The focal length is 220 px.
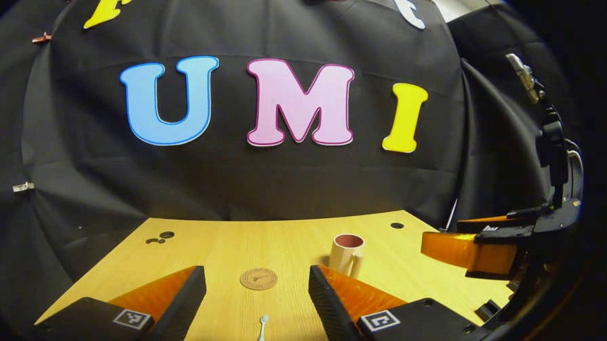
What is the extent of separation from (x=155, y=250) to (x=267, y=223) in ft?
1.332

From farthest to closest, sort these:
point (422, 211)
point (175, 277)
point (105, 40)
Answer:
point (422, 211), point (105, 40), point (175, 277)

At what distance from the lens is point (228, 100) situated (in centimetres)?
60.2

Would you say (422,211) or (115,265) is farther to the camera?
(422,211)

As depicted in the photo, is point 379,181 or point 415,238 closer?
point 415,238

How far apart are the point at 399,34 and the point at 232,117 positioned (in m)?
0.781

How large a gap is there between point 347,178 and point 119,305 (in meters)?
0.768

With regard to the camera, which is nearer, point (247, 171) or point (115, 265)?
point (115, 265)

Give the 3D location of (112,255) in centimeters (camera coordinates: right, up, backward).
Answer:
(-51.0, -27.5, -37.8)

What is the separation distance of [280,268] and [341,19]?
92.9cm

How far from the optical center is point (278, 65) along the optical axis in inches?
23.74

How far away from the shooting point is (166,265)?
0.419m

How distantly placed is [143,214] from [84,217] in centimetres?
25.0

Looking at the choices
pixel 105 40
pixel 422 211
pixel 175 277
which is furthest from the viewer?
pixel 422 211

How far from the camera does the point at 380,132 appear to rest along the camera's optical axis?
760 mm

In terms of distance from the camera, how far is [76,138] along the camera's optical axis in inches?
17.31

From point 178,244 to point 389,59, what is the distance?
1.020 metres

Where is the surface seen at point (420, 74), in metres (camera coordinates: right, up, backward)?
(0.508, 0.440, -0.725)

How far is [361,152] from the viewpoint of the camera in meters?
0.766

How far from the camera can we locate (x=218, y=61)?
0.553 metres

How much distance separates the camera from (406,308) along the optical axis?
0.072m

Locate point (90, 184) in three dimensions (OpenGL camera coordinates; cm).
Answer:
(-74.3, -5.2, -48.7)

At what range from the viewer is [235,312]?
31.6 centimetres
